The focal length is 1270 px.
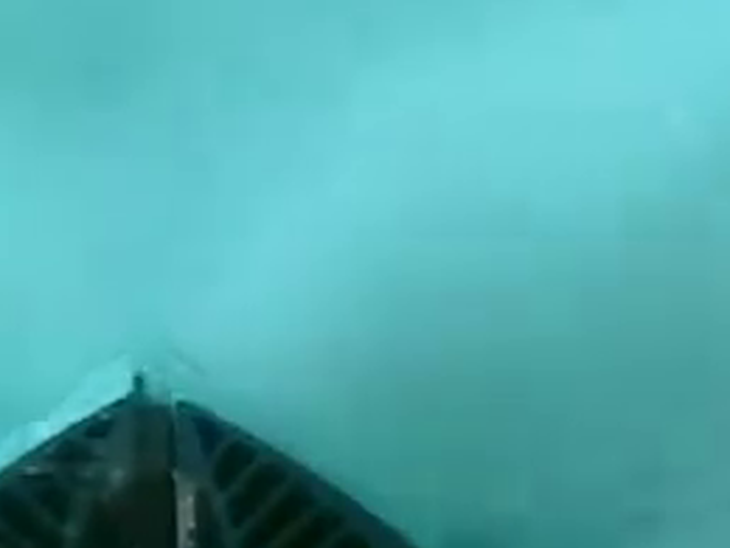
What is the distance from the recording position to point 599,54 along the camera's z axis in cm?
12.0

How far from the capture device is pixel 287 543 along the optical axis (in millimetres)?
107

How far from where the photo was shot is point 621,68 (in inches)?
4.74

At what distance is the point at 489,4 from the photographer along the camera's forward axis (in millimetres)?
120

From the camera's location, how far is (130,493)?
11.8cm

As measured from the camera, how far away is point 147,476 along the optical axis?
120 mm

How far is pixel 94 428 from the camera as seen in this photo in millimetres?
124

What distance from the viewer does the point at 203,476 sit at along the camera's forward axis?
11.8 centimetres

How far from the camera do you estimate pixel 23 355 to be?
14.3 centimetres
